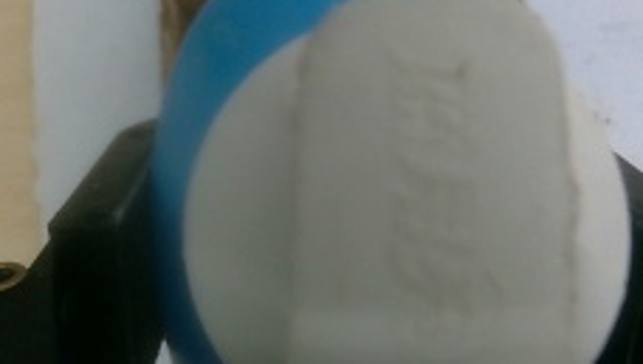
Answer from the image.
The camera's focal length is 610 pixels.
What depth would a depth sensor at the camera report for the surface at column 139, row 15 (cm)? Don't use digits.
thirty-four centimetres
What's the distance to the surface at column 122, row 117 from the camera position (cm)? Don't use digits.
thirty-four centimetres
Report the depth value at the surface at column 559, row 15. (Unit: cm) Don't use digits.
thirty-three centimetres
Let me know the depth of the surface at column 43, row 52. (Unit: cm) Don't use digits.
thirty-four centimetres
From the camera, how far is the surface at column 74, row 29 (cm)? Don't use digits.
thirty-four centimetres
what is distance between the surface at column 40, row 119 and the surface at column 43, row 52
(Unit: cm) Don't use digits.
four centimetres
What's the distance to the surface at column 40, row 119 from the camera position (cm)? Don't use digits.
thirty-four centimetres
